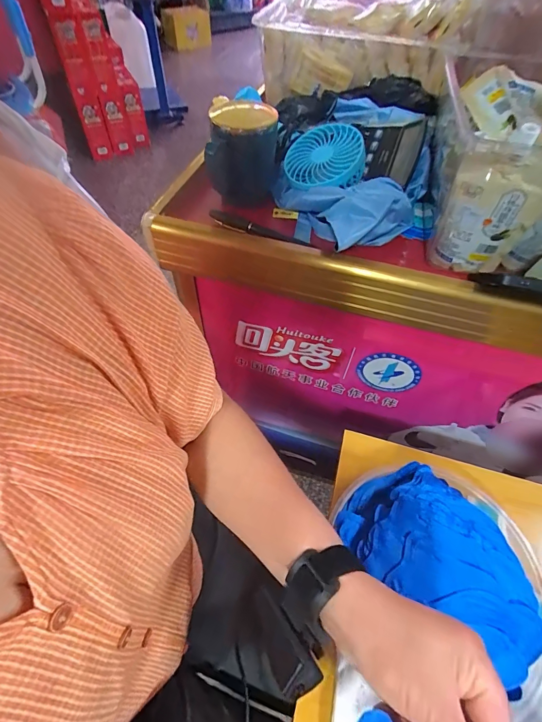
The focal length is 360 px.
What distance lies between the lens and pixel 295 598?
265 millimetres

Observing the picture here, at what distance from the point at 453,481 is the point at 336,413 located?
0.23 meters

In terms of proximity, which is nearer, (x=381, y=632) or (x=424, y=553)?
(x=381, y=632)

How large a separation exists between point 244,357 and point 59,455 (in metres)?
0.41

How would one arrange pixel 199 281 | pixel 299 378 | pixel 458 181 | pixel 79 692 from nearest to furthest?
1. pixel 79 692
2. pixel 458 181
3. pixel 199 281
4. pixel 299 378

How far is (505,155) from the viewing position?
0.992 ft

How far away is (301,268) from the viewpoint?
0.40m

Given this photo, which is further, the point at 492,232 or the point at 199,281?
the point at 199,281

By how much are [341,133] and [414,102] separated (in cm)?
12.0

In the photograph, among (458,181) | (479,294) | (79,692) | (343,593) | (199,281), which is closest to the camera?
(79,692)

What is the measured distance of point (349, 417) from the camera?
626mm

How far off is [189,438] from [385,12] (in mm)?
612

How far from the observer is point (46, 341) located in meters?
0.20

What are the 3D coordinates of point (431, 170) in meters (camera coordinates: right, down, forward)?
(0.214, -0.254, 0.475)

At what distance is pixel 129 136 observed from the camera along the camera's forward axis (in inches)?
64.03

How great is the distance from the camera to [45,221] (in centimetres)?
20.1

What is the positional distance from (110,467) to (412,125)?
51.7cm

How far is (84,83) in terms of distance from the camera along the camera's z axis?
1.43 m

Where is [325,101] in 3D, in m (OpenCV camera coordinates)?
(0.078, -0.371, 0.509)

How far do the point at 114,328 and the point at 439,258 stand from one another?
35.3 centimetres

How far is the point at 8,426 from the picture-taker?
0.569ft

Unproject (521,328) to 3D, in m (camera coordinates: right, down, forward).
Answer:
(0.266, -0.035, 0.379)

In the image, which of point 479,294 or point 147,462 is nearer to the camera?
point 147,462
